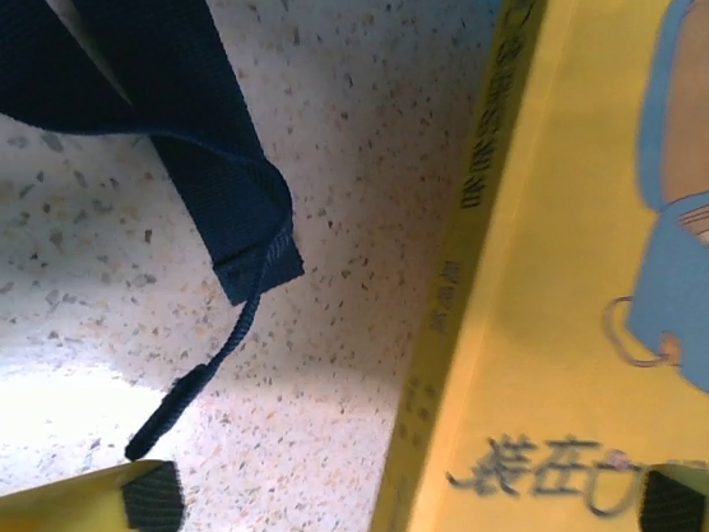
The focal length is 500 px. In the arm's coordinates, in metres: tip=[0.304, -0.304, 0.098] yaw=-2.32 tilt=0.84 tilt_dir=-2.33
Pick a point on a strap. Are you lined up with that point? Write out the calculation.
Strap: pixel (162, 50)
Going straight down, the gripper lands at: (190, 331)
Error right in the picture ≈ 0.005 m (measured parallel to the ground, though from here the point appears left of the landing spot)
Error up in the picture ≈ 0.073 m
Picture right, in the arm's axes = (cos(yaw), sin(yaw)) = (cos(-2.32), sin(-2.32)) = (-0.681, -0.732)
Picture up, in the arm's axes = (-sin(yaw), cos(yaw)) = (0.732, -0.681)
Move = error right × picture right + error up × picture up = 0.005 × (-0.681, -0.732) + 0.073 × (0.732, -0.681) = (0.050, -0.053) m
New position = tip + move = (0.304, -0.304) + (0.050, -0.053) = (0.354, -0.357) m
Distance to move = √(0.050² + (-0.053)²) = 0.073 m
Lined up (within 0.02 m)? 0.073 ≥ 0.02, so no
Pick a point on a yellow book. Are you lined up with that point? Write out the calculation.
Yellow book: pixel (612, 332)
Going straight down, the gripper lands at: (190, 331)
Error right in the picture ≈ 0.055 m
Error up in the picture ≈ 0.016 m
Picture right, in the arm's axes = (cos(yaw), sin(yaw)) = (cos(-2.32), sin(-2.32)) = (-0.681, -0.732)
Picture up, in the arm's axes = (-sin(yaw), cos(yaw)) = (0.732, -0.681)
Move = error right × picture right + error up × picture up = 0.055 × (-0.681, -0.732) + 0.016 × (0.732, -0.681) = (-0.026, -0.051) m
New position = tip + move = (0.304, -0.304) + (-0.026, -0.051) = (0.278, -0.355) m
Distance to move = √((-0.026)² + (-0.051)²) = 0.057 m
Lined up (within 0.02 m)? 0.057 ≥ 0.02, so no
